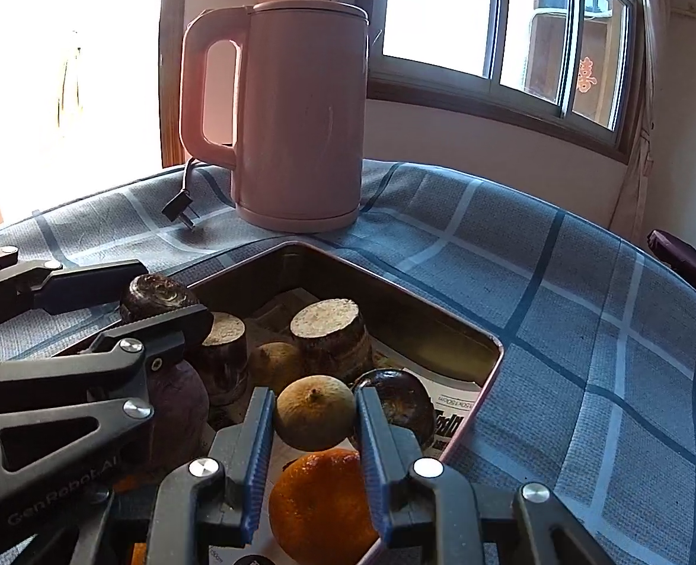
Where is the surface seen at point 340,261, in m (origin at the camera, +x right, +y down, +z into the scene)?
(-0.004, -0.013, 0.219)

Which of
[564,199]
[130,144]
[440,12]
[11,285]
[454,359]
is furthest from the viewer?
[564,199]

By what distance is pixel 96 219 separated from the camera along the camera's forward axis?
297 millimetres

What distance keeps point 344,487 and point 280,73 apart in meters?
0.315

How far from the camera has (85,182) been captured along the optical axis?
2.896ft

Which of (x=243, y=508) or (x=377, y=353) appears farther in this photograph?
(x=377, y=353)

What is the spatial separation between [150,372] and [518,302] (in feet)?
0.936

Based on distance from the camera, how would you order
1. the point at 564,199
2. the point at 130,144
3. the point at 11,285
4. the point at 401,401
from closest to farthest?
the point at 11,285
the point at 401,401
the point at 130,144
the point at 564,199

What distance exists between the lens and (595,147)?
1.493 metres

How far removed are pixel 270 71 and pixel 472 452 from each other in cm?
32.9

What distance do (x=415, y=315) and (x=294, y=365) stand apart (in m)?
0.072

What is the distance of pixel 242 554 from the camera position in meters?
0.109

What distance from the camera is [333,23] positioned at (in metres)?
0.262

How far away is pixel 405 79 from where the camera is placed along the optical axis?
108.3 centimetres

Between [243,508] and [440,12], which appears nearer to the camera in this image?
[243,508]

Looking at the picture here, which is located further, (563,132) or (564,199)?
(564,199)

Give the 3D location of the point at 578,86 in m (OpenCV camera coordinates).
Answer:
(1.231, -1.034, 1.413)

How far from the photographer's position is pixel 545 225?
34.2cm

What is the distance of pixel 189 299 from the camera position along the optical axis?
0.147 m

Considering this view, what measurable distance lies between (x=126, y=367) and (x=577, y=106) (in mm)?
2130

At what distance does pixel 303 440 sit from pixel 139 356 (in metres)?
0.056

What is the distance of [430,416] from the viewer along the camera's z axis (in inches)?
6.18

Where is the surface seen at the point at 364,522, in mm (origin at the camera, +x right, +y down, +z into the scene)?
(7, 75, 97)
